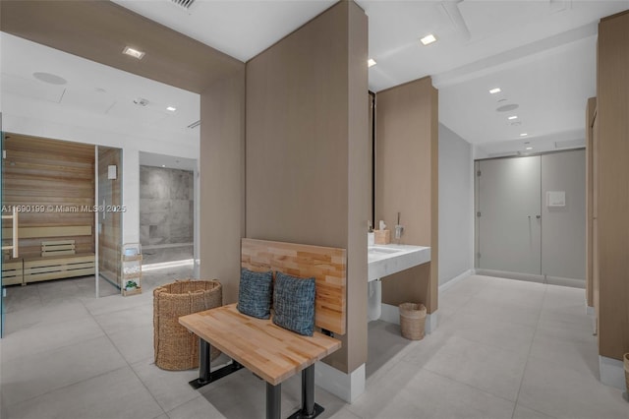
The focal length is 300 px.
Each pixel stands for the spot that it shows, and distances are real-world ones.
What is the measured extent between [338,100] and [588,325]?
12.6 ft

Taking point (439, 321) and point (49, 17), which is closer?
point (49, 17)

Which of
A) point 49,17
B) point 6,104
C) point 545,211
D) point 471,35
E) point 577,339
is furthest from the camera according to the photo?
point 545,211

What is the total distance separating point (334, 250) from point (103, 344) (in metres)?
2.54

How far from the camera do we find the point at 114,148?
185 inches

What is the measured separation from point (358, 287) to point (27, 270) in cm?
584

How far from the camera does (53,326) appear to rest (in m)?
3.34

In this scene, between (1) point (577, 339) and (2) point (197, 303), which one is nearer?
(2) point (197, 303)

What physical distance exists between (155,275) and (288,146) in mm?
4911

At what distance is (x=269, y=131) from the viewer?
2.54 meters

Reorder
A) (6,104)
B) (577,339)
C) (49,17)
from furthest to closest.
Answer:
(6,104) → (577,339) → (49,17)

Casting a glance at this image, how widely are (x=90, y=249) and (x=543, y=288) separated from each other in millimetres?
8331

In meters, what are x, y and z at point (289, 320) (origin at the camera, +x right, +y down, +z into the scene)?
(-0.17, 0.74, 2.02)

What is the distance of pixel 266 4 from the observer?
2.02 m

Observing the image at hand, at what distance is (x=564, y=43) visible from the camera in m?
2.52

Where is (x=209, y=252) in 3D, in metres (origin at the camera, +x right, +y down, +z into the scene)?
(-1.11, 0.45, 3.21)

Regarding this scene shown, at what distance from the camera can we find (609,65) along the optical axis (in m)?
2.22

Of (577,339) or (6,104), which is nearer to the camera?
(577,339)

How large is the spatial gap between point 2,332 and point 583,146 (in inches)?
341

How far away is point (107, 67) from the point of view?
2990 millimetres

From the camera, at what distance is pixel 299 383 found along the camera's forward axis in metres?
2.24

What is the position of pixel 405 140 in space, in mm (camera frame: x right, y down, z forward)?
(1016, -774, 3373)

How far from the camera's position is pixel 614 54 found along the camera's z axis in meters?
2.20
